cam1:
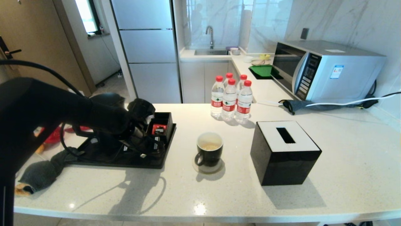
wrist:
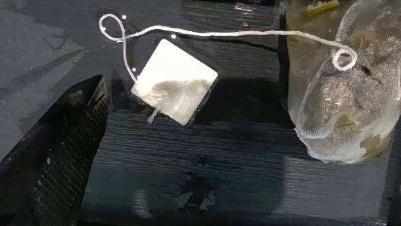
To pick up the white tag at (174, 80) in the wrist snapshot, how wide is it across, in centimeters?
2cm

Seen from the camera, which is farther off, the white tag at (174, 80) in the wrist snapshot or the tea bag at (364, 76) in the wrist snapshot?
The white tag

